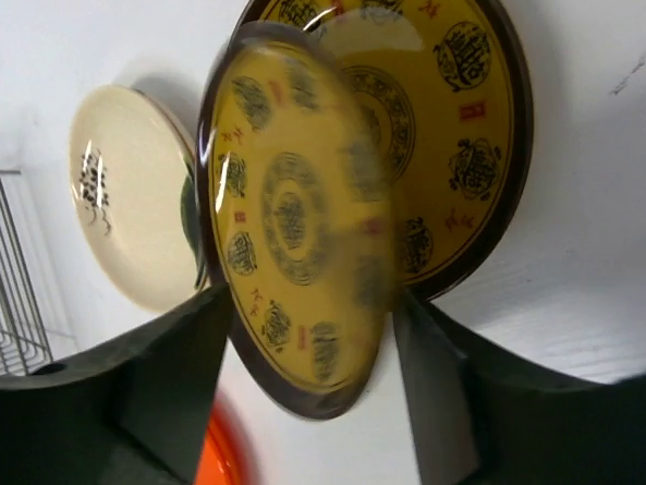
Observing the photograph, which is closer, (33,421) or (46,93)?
(33,421)

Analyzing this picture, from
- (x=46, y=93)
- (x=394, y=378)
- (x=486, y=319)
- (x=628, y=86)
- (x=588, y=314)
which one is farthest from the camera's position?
(x=46, y=93)

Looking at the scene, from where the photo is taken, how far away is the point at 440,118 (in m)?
0.160

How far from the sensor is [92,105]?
0.289m

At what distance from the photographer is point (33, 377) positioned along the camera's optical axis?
0.071 metres

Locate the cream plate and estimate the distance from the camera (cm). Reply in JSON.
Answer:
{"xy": [122, 198], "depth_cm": 31.9}

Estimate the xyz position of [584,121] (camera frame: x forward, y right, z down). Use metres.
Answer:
(0.137, 0.085, -0.039)

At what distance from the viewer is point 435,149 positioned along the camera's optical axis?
165mm

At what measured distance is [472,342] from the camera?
0.299ft

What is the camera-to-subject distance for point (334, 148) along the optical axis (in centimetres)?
13.9

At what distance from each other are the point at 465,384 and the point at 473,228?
97mm

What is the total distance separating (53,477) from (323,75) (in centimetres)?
12.0

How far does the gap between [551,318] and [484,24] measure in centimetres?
10.8

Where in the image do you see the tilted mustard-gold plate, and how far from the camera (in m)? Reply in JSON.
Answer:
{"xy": [296, 226], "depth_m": 0.163}

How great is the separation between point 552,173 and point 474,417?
0.108 meters

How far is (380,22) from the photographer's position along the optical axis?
165 mm

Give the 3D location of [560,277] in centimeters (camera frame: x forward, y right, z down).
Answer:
(15.3, 8.6, 1.3)

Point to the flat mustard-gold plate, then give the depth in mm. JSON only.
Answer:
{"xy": [460, 111], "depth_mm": 155}

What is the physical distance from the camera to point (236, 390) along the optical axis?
0.300m
